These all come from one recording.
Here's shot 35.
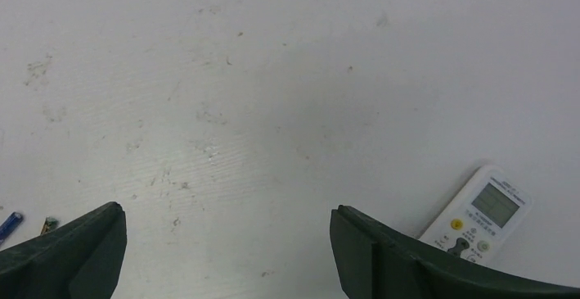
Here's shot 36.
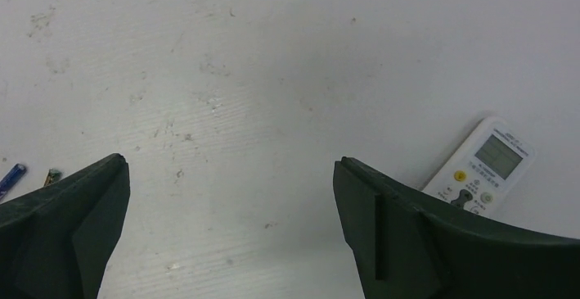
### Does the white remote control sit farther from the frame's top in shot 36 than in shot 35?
No

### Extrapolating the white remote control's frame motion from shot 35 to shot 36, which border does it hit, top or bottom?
Top

